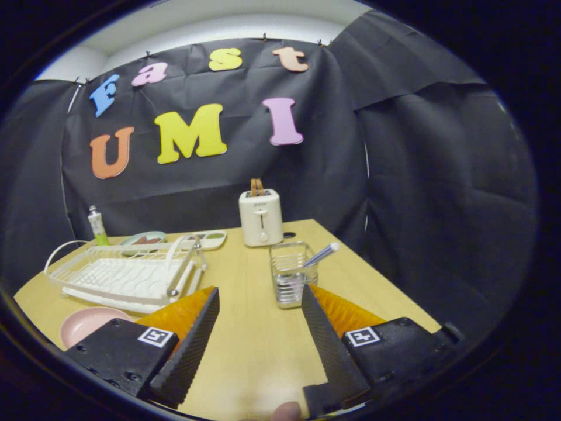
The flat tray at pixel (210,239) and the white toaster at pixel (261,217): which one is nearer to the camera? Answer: the white toaster
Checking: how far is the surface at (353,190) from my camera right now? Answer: 36.9 inches
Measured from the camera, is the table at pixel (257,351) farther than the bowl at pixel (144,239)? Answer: no
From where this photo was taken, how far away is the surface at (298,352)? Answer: 7.0 inches
